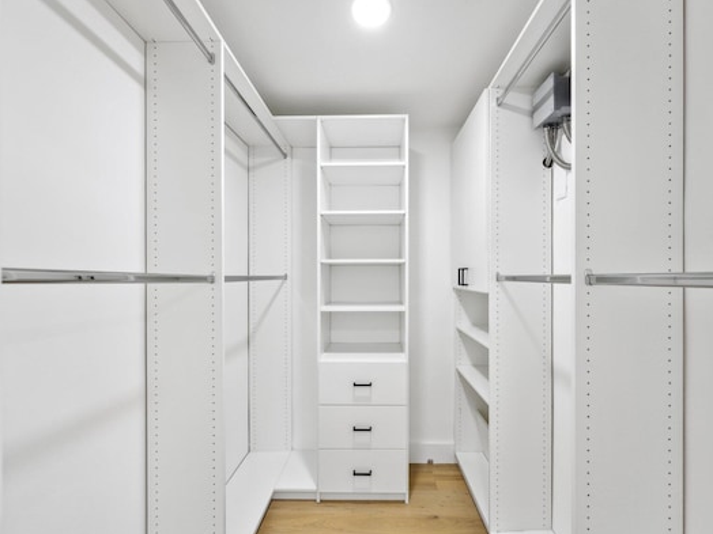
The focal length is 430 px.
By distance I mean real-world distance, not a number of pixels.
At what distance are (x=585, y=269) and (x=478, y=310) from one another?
1524mm

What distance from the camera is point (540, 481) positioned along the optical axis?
1.81 meters

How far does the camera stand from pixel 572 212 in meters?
1.03

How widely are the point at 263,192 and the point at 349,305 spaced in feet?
2.85

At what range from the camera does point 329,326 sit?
8.78 ft

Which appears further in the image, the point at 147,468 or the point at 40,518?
the point at 147,468

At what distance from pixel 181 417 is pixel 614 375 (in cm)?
128

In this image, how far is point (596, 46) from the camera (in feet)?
3.24

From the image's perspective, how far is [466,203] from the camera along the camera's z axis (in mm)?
2261

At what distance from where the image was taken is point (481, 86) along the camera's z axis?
2.11m

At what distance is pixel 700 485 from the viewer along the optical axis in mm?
942

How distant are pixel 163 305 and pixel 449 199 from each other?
183 centimetres

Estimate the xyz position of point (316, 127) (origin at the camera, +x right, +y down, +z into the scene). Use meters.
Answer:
(-0.21, -0.75, 2.27)

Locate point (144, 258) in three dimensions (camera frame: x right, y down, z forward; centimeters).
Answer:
(-70, -3, 143)

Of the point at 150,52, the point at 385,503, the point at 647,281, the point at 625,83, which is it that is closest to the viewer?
the point at 647,281

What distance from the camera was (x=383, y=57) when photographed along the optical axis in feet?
6.06

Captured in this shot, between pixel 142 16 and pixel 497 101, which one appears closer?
pixel 142 16

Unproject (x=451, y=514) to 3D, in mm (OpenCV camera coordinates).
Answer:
(462, 1206, 2083)

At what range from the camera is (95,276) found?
32.9 inches

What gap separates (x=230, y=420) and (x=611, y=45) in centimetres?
224

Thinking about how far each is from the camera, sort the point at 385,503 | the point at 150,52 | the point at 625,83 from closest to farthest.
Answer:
the point at 625,83
the point at 150,52
the point at 385,503

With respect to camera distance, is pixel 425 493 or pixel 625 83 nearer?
pixel 625 83

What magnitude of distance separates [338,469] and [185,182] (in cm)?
159
